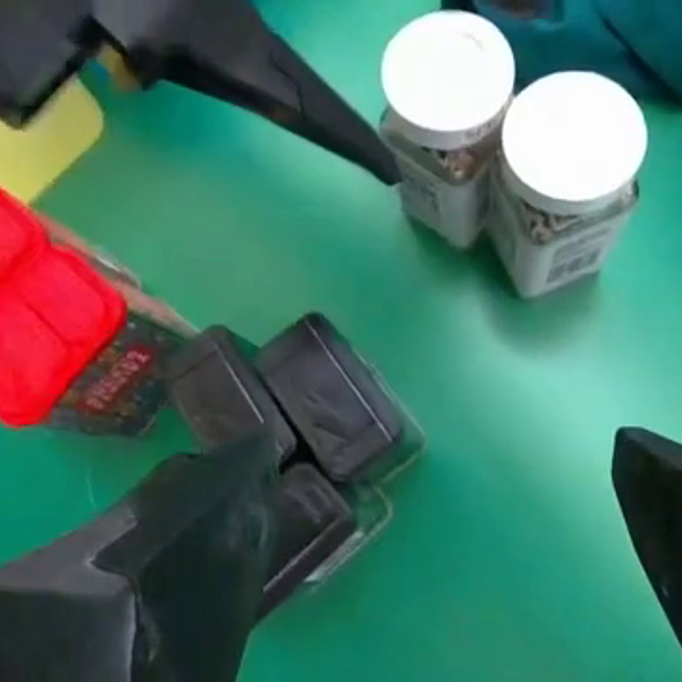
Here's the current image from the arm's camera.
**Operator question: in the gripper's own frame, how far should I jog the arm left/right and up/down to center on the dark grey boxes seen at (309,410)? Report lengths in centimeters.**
It's 3.9 centimeters left and 4.2 centimeters down.

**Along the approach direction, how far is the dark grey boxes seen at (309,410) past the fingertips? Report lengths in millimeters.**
Around 100 millimeters to go.

